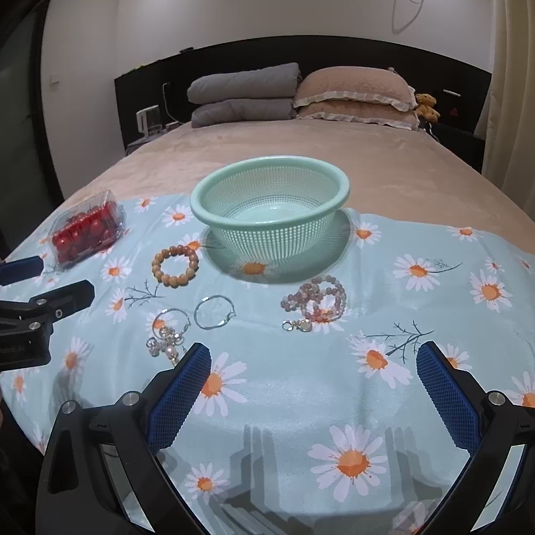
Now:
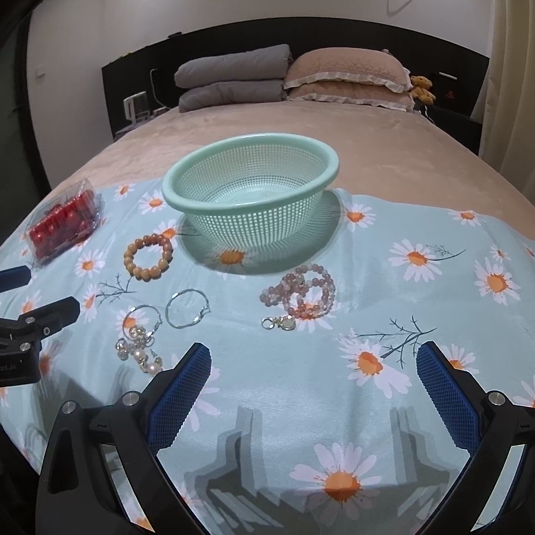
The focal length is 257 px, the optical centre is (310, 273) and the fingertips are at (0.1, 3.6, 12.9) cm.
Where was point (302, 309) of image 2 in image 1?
[317, 314]
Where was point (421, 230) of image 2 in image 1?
[423, 246]
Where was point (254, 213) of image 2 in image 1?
[274, 230]
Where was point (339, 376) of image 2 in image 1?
[350, 369]
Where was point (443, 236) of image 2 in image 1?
[442, 251]
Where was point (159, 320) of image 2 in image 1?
[188, 321]
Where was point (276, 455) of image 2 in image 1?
[296, 436]
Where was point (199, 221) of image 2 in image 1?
[223, 235]
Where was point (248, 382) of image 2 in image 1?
[270, 374]
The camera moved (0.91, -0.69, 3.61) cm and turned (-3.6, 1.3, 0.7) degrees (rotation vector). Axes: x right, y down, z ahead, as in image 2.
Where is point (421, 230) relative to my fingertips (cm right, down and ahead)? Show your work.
In image 1: (423, 246)
Lens distortion: small
With the camera's turn undone = (423, 246) rotated by (3.6, -1.3, -0.7) degrees = (417, 229)
Disparity in x = 417 - 421 = -4 px, too small to triangulate
Depth ≈ 29.9 cm
Right of the camera ≈ 14.1 cm
Down from the camera ≈ -5.4 cm
Offset = (right, down, depth) - fingertips = (14.1, -5.4, 29.9) - (0.1, 3.6, 12.9) = (14.0, -9.0, 17.0) cm
Would the fingertips close on that exact spot? no
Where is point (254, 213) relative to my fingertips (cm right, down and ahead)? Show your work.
In image 1: (274, 230)
Lens distortion: too large to triangulate
Depth ≈ 20.9 cm
Right of the camera ≈ -4.8 cm
Down from the camera ≈ -5.1 cm
Offset = (right, down, depth) - fingertips = (-4.8, -5.1, 20.9) - (0.1, 3.6, 12.9) = (-4.9, -8.7, 8.0) cm
Would the fingertips close on that exact spot? no
